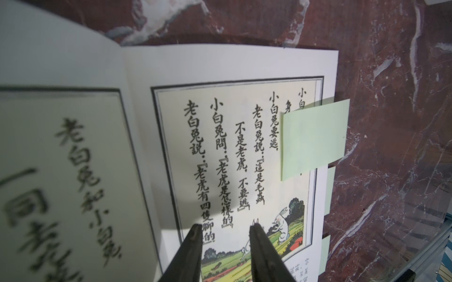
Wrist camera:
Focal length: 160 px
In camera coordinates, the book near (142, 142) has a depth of 85 mm.
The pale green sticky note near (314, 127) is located 102 mm from the end effector's fingertips.
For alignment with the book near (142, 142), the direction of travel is left.
